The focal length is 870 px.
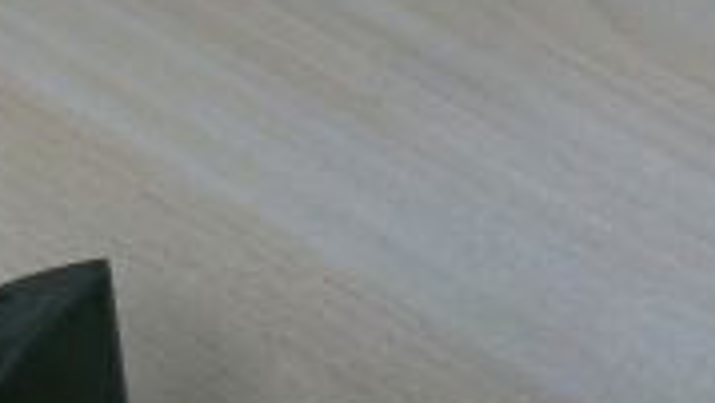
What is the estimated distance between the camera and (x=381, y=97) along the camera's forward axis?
12.0cm

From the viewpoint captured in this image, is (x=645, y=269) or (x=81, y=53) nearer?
(x=645, y=269)

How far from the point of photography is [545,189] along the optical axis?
0.361 feet

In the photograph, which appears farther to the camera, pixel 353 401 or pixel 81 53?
pixel 81 53

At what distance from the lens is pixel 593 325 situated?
3.95 inches

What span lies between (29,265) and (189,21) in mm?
41

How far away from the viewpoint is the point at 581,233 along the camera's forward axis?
10.6cm

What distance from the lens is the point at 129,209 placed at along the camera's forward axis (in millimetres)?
116

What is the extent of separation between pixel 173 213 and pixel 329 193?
20mm

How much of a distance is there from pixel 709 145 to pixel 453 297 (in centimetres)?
4.0

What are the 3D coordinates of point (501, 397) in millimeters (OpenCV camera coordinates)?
(17, 22, 97)

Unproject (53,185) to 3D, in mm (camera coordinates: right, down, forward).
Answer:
(-39, -2, 119)

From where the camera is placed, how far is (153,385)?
4.07 inches

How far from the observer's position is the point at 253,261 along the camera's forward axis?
0.110 m

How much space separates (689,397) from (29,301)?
69mm

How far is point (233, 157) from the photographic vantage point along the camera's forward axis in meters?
0.118

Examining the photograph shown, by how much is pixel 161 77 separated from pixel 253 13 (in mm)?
16

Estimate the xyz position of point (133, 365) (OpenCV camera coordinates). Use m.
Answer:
(-0.026, 0.019, 0.105)

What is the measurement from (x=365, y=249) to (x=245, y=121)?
2.6 cm

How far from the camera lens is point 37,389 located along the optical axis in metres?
0.070
